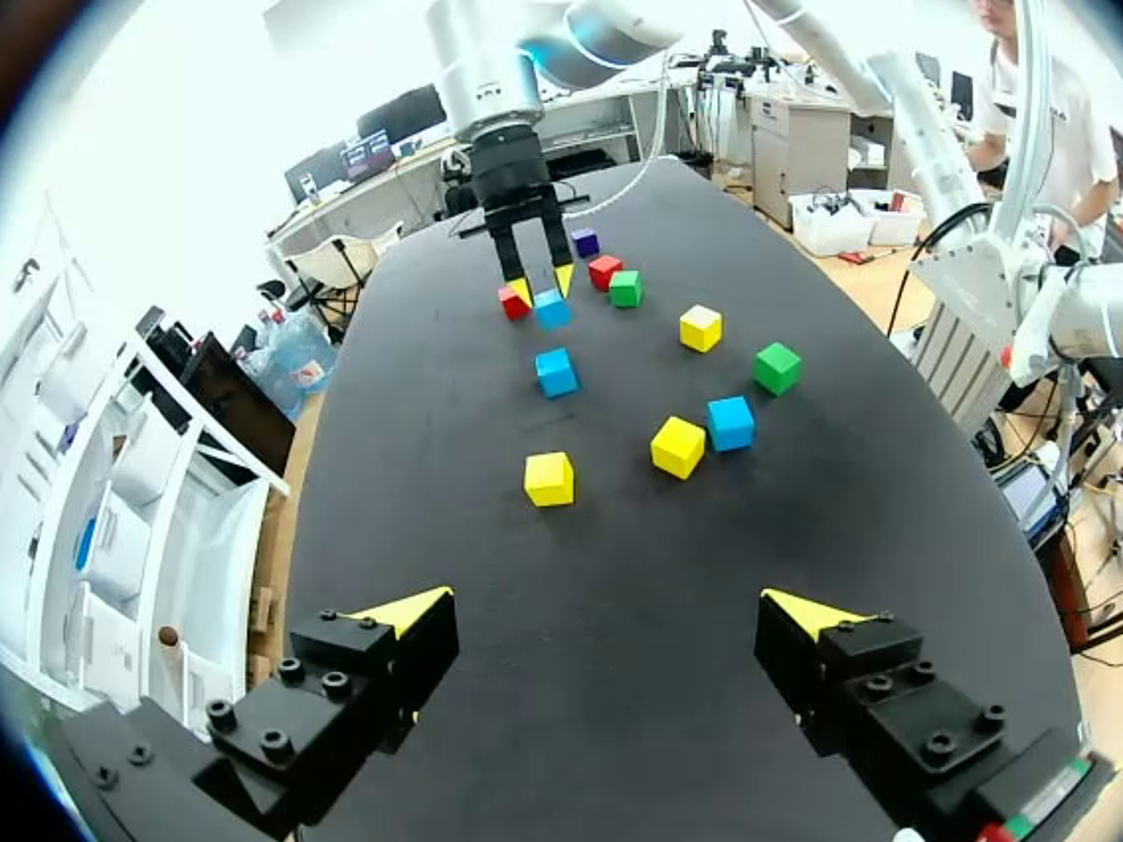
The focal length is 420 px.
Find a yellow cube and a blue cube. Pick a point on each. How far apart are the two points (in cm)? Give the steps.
Yellow cube: at (679, 439), depth ≈ 30.6 cm
Blue cube: at (732, 425), depth ≈ 30.5 cm
Offset in the image plane ≈ 4.3 cm
Depth offset = 30.6 − 30.5 = 0.1 cm
Distance = √(offset in the image plane² + depth offset²) = √(4.3² + 0.1²) = 4.3 cm
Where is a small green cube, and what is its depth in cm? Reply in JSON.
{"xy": [627, 285], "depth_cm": 43.5}
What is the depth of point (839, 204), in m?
1.588
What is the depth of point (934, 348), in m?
0.554
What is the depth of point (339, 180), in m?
1.954
